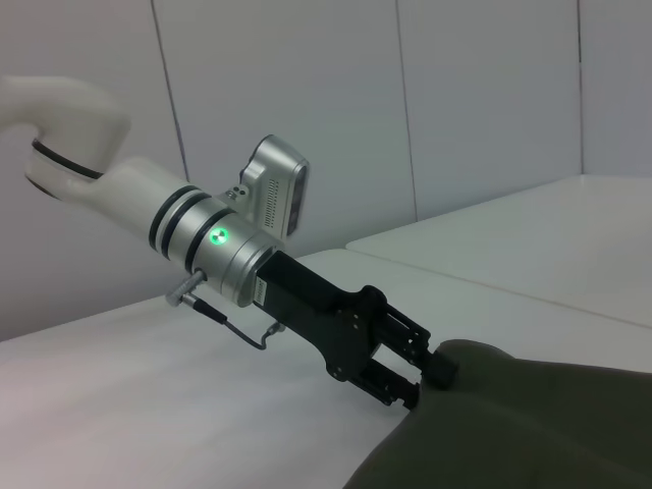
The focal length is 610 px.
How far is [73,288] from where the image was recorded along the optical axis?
851 millimetres

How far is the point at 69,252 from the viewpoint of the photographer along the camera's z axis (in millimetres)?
843

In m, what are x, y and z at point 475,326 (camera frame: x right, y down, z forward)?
(0.139, 0.079, 0.604)

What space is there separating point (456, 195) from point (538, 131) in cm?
22.2

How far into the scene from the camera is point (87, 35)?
811 mm

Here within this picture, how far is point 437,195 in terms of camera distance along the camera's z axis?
1136 millimetres

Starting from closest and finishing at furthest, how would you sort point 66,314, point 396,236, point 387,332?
point 387,332 < point 66,314 < point 396,236

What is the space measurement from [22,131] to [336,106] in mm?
459

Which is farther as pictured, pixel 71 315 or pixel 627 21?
pixel 627 21

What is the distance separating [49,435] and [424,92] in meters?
0.808

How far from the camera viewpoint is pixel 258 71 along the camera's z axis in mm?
928

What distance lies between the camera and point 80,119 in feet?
1.493

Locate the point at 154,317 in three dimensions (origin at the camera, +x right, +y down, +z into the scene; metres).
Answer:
(-0.223, 0.089, 0.774)

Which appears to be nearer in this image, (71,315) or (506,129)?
(71,315)

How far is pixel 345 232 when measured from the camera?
1055mm

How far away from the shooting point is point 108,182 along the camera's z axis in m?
0.455

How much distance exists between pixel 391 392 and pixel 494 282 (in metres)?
0.321
